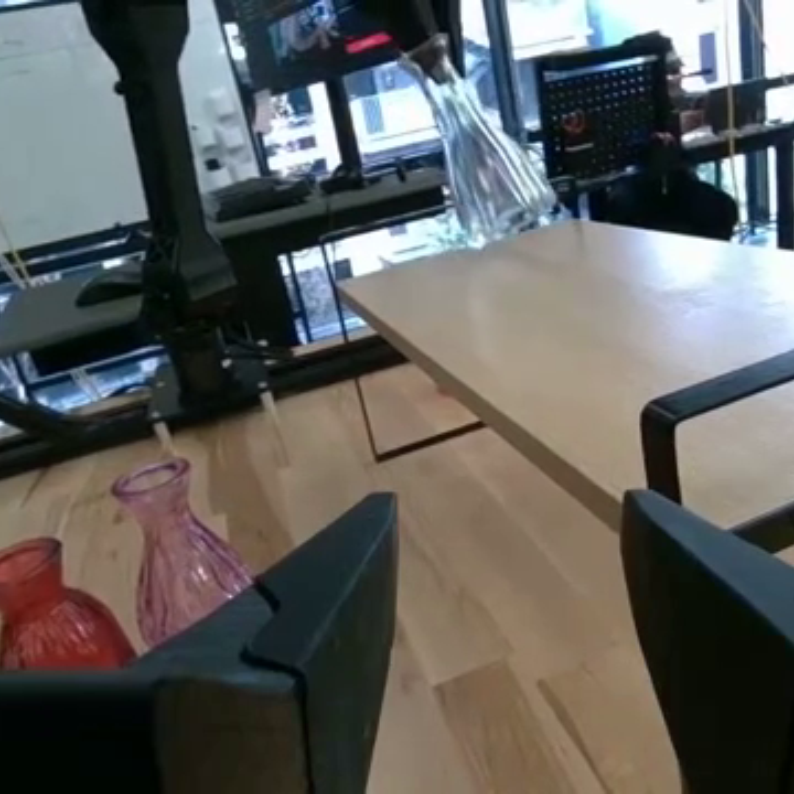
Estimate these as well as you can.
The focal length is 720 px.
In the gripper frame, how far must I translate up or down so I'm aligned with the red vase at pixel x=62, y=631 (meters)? 0.14 m down
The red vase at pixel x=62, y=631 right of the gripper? No
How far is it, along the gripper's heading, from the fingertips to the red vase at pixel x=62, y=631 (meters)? About 0.15 m
